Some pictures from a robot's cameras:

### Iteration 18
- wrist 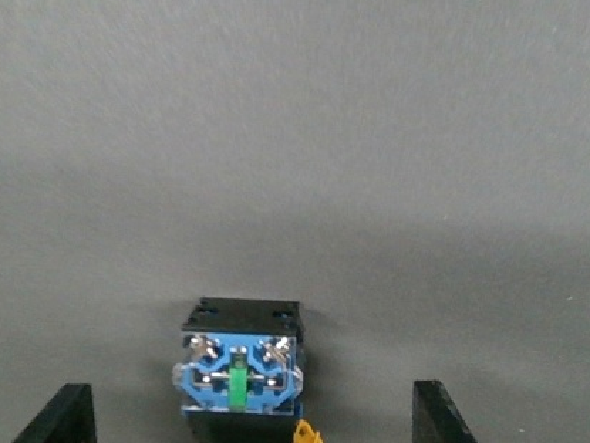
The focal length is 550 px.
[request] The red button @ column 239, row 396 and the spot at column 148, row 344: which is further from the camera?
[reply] the spot at column 148, row 344
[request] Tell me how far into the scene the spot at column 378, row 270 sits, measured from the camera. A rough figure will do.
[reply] about 7 inches

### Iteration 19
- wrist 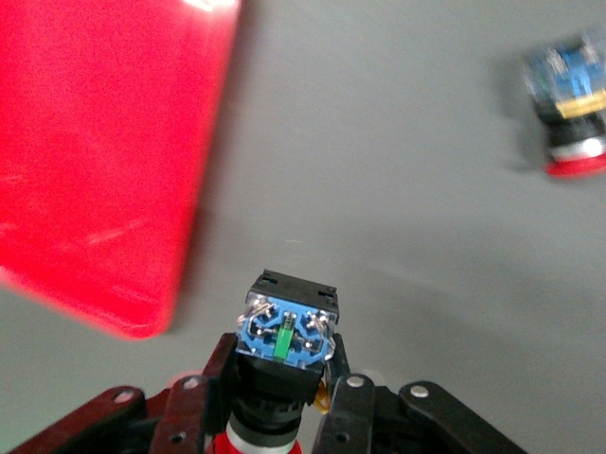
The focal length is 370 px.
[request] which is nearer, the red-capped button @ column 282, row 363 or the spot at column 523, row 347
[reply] the red-capped button @ column 282, row 363

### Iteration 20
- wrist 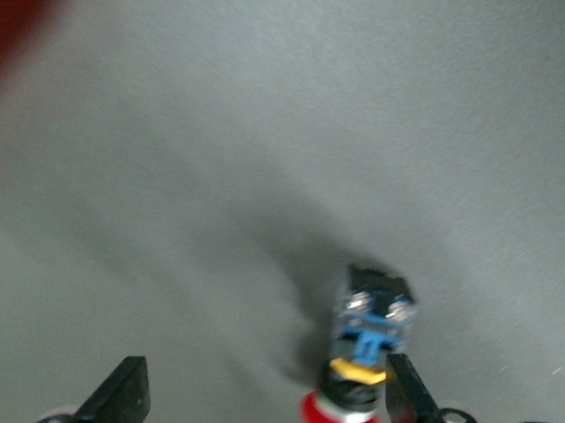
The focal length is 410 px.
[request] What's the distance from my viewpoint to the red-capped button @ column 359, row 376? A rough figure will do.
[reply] about 7 inches
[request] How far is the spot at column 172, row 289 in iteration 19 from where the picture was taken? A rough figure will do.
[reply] about 13 inches
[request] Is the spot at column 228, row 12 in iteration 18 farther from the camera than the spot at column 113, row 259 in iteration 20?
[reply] no
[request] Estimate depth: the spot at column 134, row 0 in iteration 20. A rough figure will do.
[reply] about 8 inches
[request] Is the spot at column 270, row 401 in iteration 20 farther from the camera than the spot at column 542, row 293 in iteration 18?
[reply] yes
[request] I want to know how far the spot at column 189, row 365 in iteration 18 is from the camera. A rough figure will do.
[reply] about 6 inches
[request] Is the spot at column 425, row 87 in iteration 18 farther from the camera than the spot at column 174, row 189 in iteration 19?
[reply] no
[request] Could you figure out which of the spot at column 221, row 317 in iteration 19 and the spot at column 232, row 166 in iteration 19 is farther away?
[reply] the spot at column 221, row 317 in iteration 19
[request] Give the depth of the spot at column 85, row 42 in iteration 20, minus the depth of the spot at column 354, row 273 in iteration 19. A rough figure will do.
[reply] -4 inches
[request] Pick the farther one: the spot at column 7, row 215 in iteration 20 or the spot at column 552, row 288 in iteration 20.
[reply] the spot at column 7, row 215 in iteration 20
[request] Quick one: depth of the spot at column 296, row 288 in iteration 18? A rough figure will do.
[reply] about 7 inches
